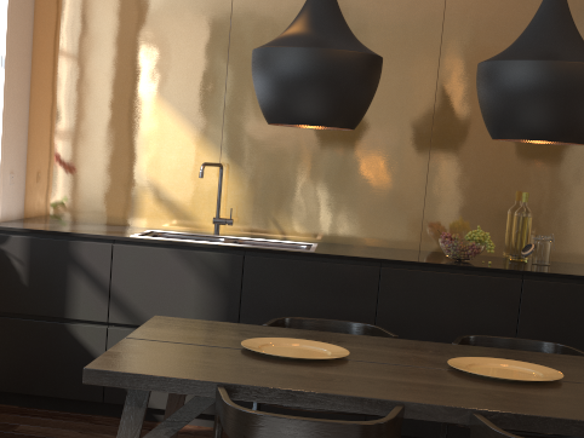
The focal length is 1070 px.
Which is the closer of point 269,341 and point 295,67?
point 295,67

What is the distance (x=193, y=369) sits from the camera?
309cm

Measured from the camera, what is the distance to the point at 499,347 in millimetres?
4328

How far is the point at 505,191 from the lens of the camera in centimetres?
562

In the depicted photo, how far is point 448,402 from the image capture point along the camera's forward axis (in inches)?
117

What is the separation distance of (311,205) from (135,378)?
2.82m

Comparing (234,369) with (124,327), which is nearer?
(234,369)

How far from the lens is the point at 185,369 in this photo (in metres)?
3.08

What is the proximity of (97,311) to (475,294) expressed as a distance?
1761 millimetres

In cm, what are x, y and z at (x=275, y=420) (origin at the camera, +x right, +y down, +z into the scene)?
(-4, 50, 265)

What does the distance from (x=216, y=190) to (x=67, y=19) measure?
3.96 feet

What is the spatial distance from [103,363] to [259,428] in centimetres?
62

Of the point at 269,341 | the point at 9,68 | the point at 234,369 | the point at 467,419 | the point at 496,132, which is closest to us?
the point at 467,419

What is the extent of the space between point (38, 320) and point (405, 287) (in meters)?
1.76

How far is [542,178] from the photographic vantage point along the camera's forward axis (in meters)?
5.61

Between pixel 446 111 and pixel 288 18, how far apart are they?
93 cm

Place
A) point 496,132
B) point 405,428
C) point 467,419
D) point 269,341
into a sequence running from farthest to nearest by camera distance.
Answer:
point 405,428 → point 269,341 → point 496,132 → point 467,419

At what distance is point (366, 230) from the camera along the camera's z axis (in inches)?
223

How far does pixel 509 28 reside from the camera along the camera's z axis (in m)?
5.58

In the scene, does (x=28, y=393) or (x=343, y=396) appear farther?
(x=28, y=393)

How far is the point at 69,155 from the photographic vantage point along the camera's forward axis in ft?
18.8

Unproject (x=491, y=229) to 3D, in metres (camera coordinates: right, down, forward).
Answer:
(1.01, 0.06, 5.63)

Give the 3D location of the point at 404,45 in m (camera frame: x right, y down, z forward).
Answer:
(0.56, -0.87, 5.61)
